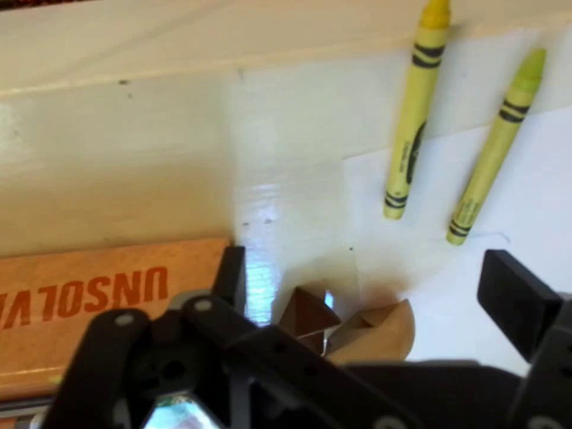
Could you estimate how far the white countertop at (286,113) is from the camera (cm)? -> 14.1 centimeters
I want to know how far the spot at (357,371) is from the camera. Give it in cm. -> 9.1 centimeters
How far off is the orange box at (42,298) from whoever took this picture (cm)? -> 15.5 centimeters
